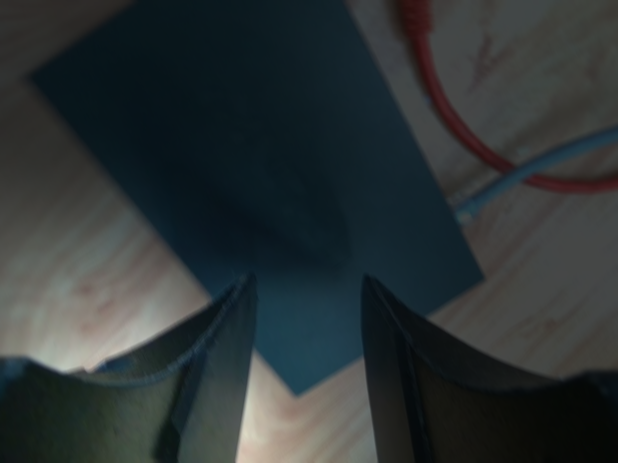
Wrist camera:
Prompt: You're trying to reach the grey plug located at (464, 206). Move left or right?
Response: right

